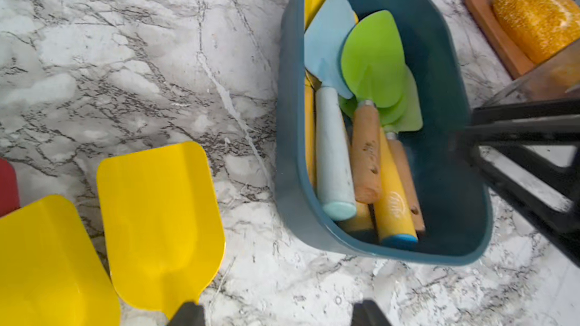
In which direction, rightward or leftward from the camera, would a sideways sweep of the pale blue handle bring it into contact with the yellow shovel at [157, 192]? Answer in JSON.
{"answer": "leftward"}
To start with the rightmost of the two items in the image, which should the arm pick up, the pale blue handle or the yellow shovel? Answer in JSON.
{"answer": "the pale blue handle"}
